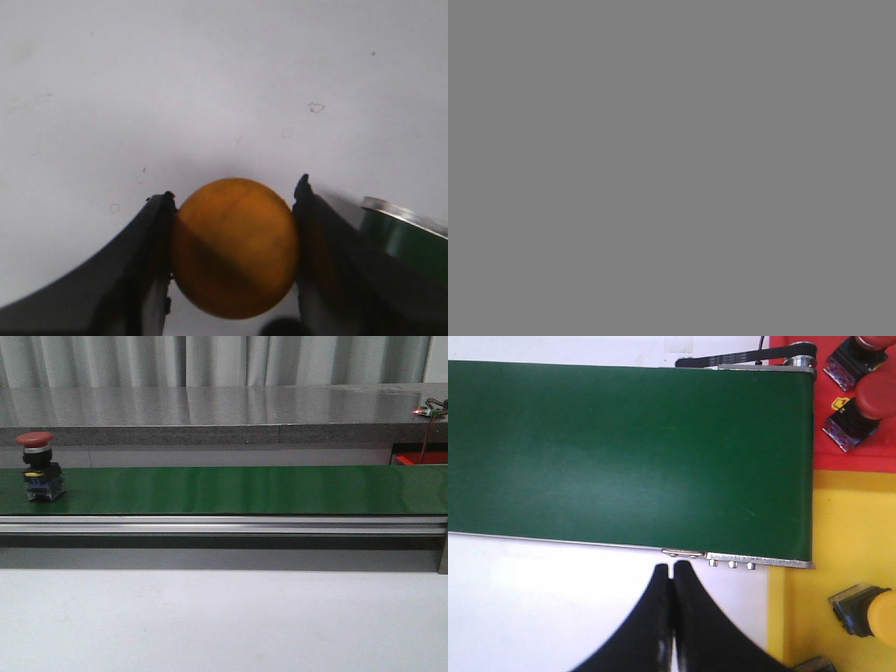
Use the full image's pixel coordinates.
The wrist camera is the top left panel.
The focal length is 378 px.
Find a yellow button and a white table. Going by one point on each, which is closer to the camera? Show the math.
Yellow button: at (235, 247), depth ≈ 10.8 cm
White table: at (217, 58), depth ≈ 22.3 cm
Compare the depths: 10.8 < 22.3
Closer: yellow button
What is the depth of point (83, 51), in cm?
22.0
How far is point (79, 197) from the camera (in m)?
0.210
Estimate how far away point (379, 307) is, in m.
0.067
